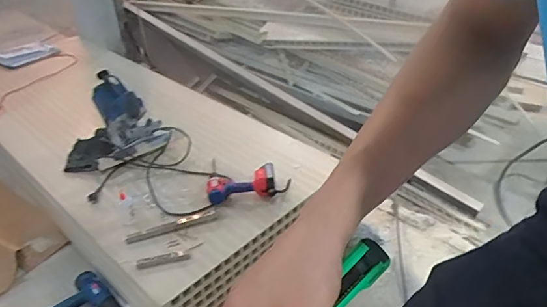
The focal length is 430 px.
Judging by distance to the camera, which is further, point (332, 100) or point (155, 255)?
point (332, 100)

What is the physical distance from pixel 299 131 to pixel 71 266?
121.3cm

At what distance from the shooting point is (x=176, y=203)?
57.44 inches

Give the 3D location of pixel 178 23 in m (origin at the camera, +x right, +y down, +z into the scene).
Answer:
(-0.544, -0.750, 2.482)

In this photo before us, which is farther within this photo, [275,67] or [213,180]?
[275,67]

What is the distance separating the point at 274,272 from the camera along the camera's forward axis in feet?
0.98

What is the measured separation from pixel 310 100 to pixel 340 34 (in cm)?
37.1

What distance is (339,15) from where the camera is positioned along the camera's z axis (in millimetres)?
2272

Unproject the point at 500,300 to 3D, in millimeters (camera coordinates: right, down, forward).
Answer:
(241, 156, 458)

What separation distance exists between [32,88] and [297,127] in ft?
4.66

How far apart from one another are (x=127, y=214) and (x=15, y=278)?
1.662 feet

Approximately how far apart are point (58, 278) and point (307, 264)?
5.022 ft

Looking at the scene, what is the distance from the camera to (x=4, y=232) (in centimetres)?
164.7

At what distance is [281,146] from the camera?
2.18 meters

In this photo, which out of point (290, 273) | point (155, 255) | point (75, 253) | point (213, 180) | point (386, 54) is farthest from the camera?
point (386, 54)

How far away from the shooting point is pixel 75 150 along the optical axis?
5.430 feet

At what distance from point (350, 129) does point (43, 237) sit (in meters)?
1.43

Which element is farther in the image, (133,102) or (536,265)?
(133,102)

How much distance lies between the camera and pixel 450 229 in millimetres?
1666

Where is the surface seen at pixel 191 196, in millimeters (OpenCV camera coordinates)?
(-280, 146, 1480)

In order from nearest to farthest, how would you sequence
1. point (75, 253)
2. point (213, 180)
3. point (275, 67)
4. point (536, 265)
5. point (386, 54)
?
1. point (536, 265)
2. point (213, 180)
3. point (75, 253)
4. point (386, 54)
5. point (275, 67)

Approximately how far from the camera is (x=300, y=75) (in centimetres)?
225.1

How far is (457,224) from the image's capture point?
5.532 ft
